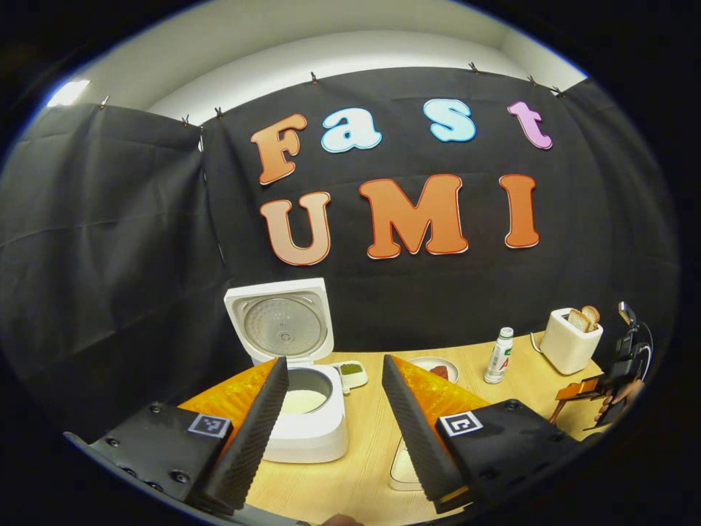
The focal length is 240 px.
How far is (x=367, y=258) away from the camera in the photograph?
844 millimetres

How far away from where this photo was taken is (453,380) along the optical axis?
54.2 centimetres

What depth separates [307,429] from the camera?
10.85 inches

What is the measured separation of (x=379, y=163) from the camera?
0.766 metres

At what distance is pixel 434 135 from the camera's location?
27.36 inches

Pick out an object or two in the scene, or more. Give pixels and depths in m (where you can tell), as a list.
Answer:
- small dish (352,372): 0.677 m
- rice cooker (306,420): 0.301 m
- table (368,475)

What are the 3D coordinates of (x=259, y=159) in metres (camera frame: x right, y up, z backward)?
(-0.394, 0.528, -0.892)

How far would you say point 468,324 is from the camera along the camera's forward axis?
2.565 feet

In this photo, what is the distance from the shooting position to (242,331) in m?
0.483

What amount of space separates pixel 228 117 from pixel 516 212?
4.682 ft

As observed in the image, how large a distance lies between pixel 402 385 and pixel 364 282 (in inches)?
29.86

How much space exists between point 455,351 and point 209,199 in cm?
132.0

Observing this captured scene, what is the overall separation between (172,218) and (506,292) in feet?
4.432

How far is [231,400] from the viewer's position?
0.082 m

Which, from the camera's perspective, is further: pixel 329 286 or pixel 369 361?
pixel 329 286

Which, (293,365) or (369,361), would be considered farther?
(369,361)

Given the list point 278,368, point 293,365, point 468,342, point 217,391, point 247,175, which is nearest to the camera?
point 217,391

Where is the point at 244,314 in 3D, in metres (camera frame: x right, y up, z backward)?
(-0.234, -0.130, -0.468)
